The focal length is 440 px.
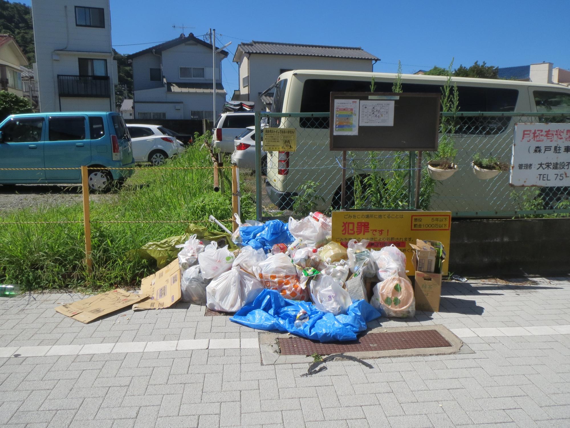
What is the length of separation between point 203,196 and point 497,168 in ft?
12.5

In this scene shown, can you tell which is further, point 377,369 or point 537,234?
point 537,234

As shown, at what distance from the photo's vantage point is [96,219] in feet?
18.1

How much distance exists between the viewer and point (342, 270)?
14.1 feet

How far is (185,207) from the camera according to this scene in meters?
6.05

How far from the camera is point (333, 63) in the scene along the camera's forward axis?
33000 millimetres

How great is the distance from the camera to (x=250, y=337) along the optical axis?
379 centimetres

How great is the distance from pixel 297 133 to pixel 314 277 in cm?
239

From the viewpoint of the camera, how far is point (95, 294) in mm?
4688

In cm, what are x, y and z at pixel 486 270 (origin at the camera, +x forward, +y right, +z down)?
(532, 242, 68)

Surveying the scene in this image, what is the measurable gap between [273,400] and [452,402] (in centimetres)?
116

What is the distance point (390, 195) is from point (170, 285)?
2795mm

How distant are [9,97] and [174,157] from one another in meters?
14.9

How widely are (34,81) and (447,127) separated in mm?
43043

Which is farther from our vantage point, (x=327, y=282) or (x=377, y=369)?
(x=327, y=282)

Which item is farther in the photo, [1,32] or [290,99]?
[1,32]

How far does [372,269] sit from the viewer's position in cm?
440

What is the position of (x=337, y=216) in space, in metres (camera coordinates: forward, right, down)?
(4.77, 0.57, 0.03)

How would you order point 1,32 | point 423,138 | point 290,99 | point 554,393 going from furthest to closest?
point 1,32 > point 290,99 > point 423,138 > point 554,393

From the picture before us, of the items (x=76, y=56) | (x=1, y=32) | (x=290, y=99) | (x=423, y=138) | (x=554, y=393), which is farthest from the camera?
(x=1, y=32)

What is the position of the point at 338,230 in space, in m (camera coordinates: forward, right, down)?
(4.79, 0.58, 0.18)

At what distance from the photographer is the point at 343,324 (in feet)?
12.7

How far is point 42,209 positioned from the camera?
5977 mm
